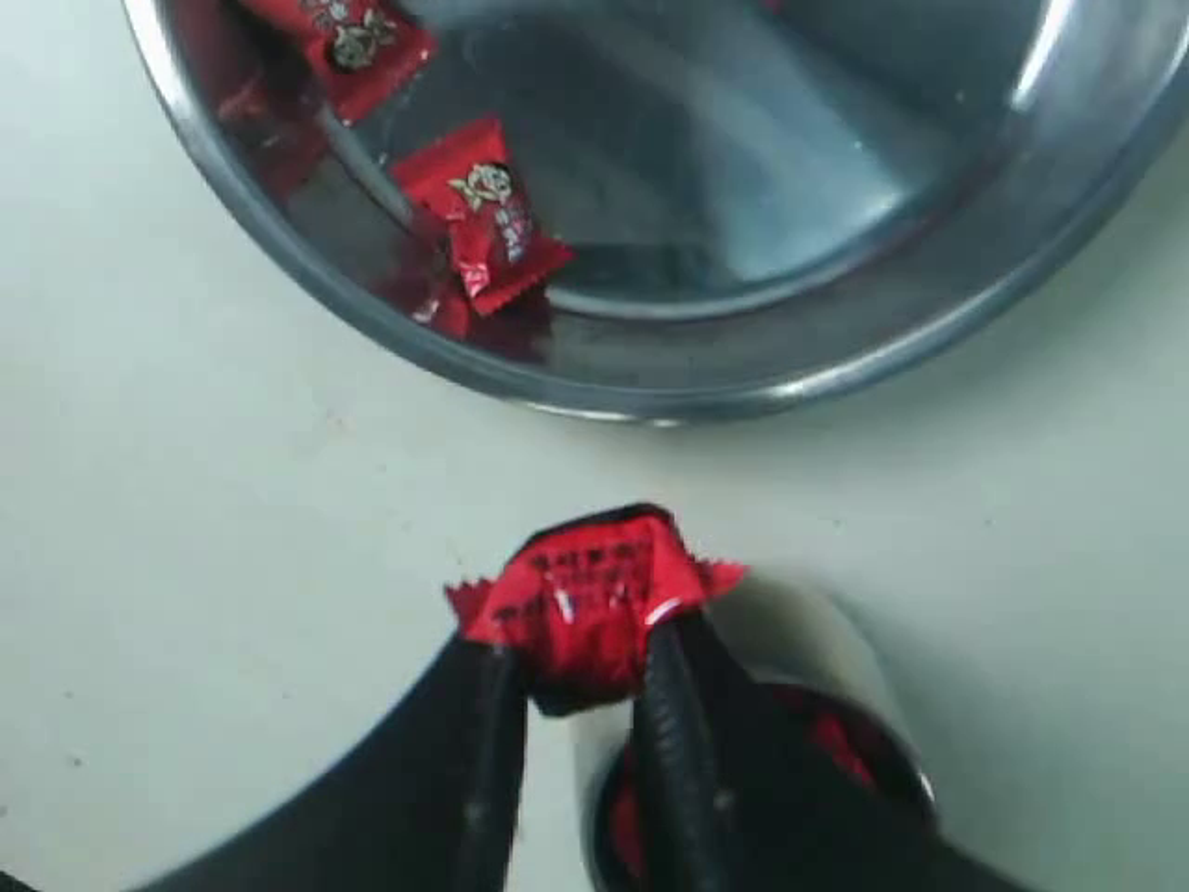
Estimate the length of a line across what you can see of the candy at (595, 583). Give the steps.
True size ≈ 2.3 cm
Edge pixels: (520, 662), (665, 510)
Size in the image = √((665 - 520)² + (662 - 510)²) = 210 px
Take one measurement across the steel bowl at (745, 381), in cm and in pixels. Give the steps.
True size ≈ 18.6 cm
Edge pixels: (229, 211), (1115, 211)
Size in the image = 1115 - 229 = 886 px
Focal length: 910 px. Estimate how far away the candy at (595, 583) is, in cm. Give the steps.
Distance = focal length × true size / size in the image = 910 × 2.3 / 210 = 10.0 cm
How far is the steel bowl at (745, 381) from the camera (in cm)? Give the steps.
Distance = focal length × true size / size in the image = 910 × 18.6 / 886 = 19.1 cm
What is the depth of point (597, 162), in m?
0.23
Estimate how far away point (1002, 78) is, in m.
0.22
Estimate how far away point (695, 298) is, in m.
0.23
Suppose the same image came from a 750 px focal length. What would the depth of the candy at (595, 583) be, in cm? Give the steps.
Distance = focal length × true size / size in the image = 750 × 2.3 / 210 = 8.2 cm
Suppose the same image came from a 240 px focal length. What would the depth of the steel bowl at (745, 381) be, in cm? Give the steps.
Distance = focal length × true size / size in the image = 240 × 18.6 / 886 = 5.0 cm
